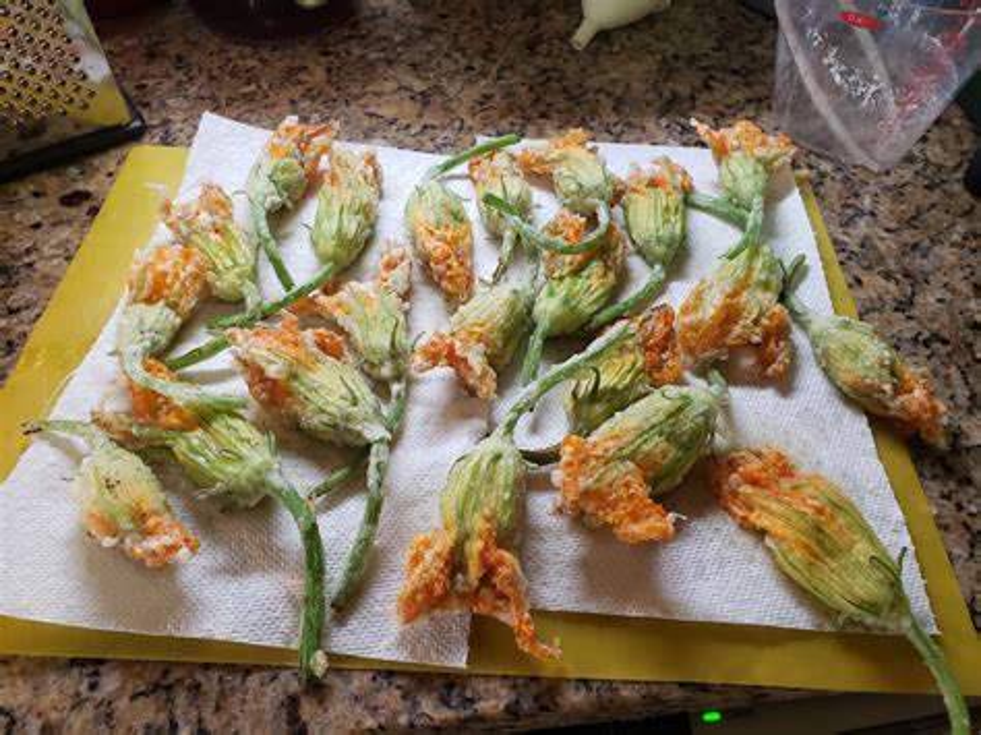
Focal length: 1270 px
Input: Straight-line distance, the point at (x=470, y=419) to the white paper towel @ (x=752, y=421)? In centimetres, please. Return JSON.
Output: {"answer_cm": 15.3}
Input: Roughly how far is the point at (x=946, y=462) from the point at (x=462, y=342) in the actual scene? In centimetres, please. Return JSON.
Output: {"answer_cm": 27.1}
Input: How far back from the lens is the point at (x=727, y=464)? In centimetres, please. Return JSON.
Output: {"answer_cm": 65.7}
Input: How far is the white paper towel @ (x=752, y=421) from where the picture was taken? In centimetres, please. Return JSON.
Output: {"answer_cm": 69.0}
